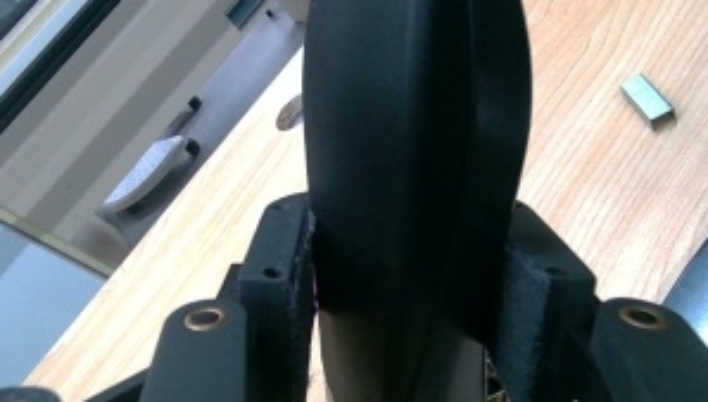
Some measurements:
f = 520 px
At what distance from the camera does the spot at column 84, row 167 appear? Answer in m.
It's roughly 1.373 m from the lens.
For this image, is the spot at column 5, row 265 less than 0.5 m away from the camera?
No.
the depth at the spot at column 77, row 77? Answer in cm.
Looks like 129.5 cm.
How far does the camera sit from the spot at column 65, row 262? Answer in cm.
Depth: 137.3 cm.
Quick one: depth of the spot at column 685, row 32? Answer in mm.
The camera is 307 mm from the spot at column 685, row 32.
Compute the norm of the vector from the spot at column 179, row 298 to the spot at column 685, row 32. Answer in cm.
Straight line: 42.1 cm.
